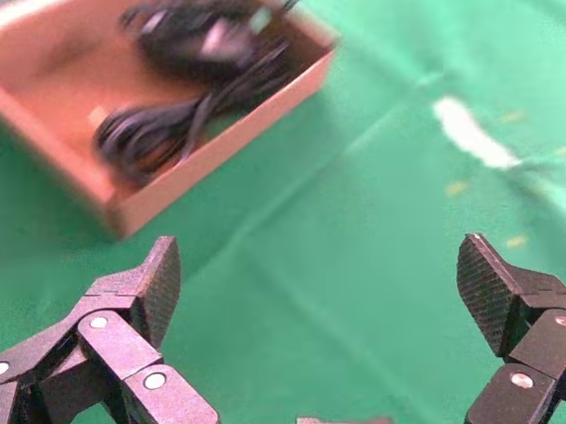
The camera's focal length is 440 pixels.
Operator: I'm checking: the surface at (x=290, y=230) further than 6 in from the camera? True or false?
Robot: True.
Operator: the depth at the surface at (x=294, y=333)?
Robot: About 11.5 in.
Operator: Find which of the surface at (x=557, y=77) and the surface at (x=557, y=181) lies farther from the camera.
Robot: The surface at (x=557, y=77).
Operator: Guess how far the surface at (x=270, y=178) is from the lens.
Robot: About 13.6 in.
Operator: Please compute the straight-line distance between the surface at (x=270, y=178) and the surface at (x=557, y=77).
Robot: About 14.1 in.
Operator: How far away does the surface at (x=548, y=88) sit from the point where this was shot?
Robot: About 18.1 in.
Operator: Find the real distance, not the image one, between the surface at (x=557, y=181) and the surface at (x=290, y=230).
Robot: About 10.3 in.
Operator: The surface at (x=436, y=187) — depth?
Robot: About 14.5 in.
